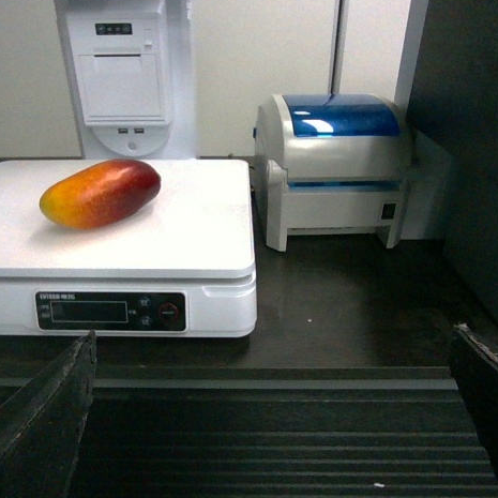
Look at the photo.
**Question:** width of the mango?
**Answer:** 5.8 centimeters

**Question:** How long is the mango please?
**Answer:** 11.0 centimeters

**Question:** how far apart the ribbed checkout and the mango
**Answer:** 28.3 centimeters

